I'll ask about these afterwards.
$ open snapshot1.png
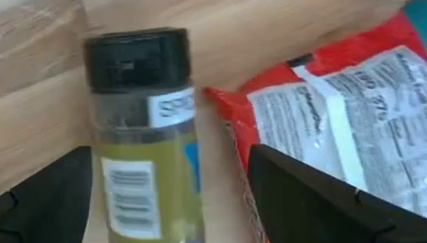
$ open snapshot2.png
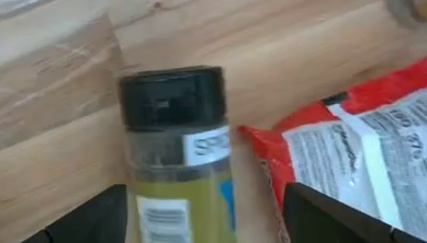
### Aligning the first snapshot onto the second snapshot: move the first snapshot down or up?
down

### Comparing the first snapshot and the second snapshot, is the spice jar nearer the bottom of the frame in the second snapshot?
yes

